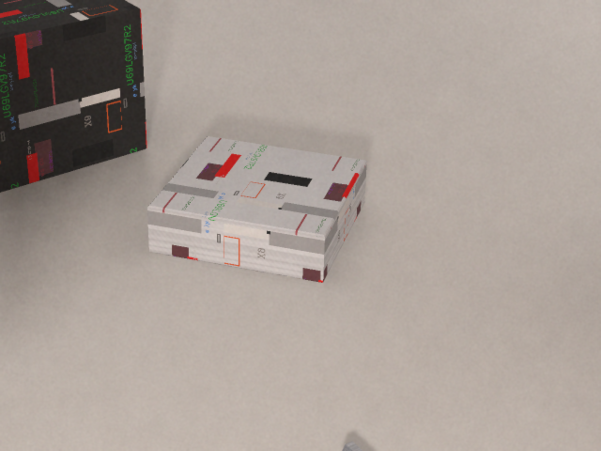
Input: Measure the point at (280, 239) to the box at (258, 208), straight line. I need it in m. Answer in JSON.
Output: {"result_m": 0.021}
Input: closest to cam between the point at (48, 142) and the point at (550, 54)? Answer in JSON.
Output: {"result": "point at (48, 142)"}
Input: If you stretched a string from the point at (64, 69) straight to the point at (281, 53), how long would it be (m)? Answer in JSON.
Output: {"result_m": 0.207}
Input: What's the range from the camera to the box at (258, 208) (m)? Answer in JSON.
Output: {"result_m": 0.548}
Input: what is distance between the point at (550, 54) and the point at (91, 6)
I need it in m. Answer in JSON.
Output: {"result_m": 0.316}
